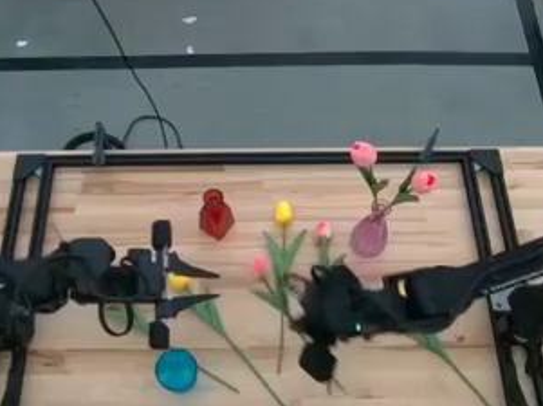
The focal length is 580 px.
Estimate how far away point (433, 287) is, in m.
0.749
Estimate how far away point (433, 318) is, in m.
0.759
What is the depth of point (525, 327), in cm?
90.4
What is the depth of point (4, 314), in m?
0.917
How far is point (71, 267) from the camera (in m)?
0.750
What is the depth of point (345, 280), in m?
0.904
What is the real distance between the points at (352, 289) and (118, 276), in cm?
33.3
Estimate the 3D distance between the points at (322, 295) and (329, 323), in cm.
4.6
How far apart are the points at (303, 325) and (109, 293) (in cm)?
30.1
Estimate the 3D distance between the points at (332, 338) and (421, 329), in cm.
15.3
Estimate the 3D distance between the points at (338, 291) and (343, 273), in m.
0.146
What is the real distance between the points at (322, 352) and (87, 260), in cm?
35.3
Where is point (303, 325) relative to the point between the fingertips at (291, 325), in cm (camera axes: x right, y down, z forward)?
1.7, -0.6, -4.2
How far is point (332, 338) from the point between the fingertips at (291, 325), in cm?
9.8
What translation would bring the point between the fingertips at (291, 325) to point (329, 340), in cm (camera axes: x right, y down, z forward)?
5.1, 0.9, -8.6
